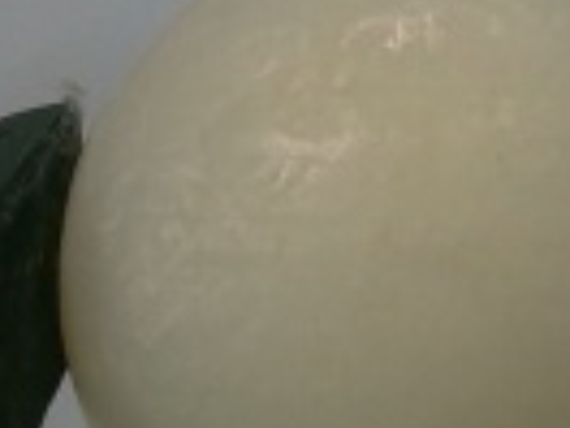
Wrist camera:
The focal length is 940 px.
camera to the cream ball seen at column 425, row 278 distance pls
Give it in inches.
Estimated at 2.8 in.
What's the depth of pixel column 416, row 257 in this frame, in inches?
About 2.8 in.
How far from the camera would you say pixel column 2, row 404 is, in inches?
3.1 in from the camera.
